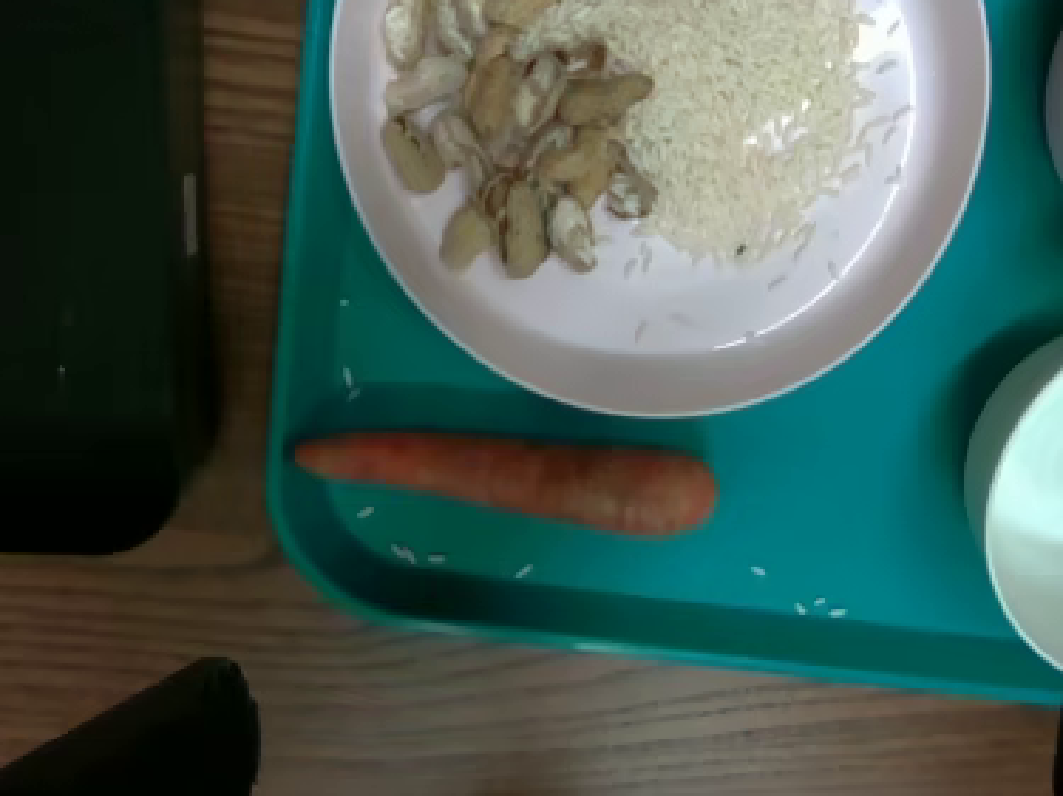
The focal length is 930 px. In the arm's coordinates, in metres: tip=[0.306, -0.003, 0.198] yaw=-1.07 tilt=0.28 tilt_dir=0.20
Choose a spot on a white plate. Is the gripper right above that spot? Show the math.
White plate: at (678, 341)
Where the gripper would land: (604, 379)
Offset right in the image ≈ 0.024 m
Offset up in the image ≈ 0.010 m
Image right, in the arm's axes = (cos(yaw), sin(yaw)) = (cos(-1.07), sin(-1.07)) = (0.480, -0.877)
Image up, in the arm's axes = (-sin(yaw), cos(yaw)) = (0.877, 0.480)
Move = offset right · image right + offset up · image up = 0.024 · (0.480, -0.877) + 0.010 · (0.877, 0.480) = (0.020, -0.016) m
Target = tip + move = (0.306, -0.003) + (0.020, -0.016) = (0.326, -0.019) m
Distance to move = √(0.020² + (-0.016)²) = 0.026 m
Lined up (within 0.02 m)? 0.026 ≥ 0.02, so no
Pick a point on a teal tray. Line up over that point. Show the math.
Teal tray: at (837, 457)
Where the gripper would land: (604, 379)
Offset right in the image ≈ 0.077 m
Offset up in the image ≈ -0.030 m
Image right, in the arm's axes = (cos(yaw), sin(yaw)) = (cos(-1.07), sin(-1.07)) = (0.480, -0.877)
Image up, in the arm's axes = (-sin(yaw), cos(yaw)) = (0.877, 0.480)
Move = offset right · image right + offset up · image up = 0.077 · (0.480, -0.877) + (-0.030) · (0.877, 0.480) = (0.011, -0.082) m
Target = tip + move = (0.306, -0.003) + (0.011, -0.082) = (0.317, -0.085) m
Distance to move = √(0.011² + (-0.082)²) = 0.083 m
Lined up to begin with (within 0.02 m)? 0.083 ≥ 0.02, so no
